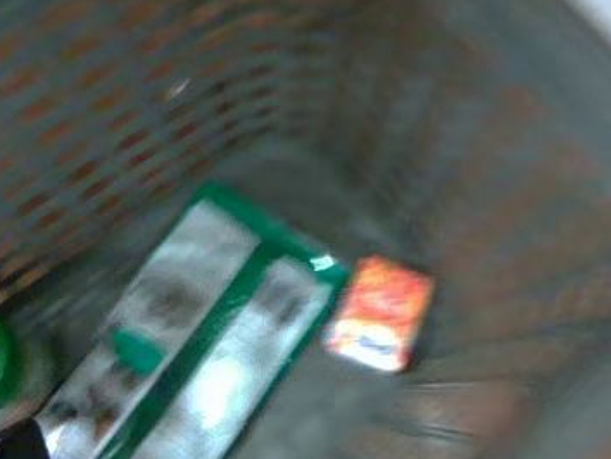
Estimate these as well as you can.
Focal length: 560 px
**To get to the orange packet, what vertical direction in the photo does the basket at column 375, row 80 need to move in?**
down

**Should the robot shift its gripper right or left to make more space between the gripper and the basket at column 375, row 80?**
left

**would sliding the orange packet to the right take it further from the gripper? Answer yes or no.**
yes

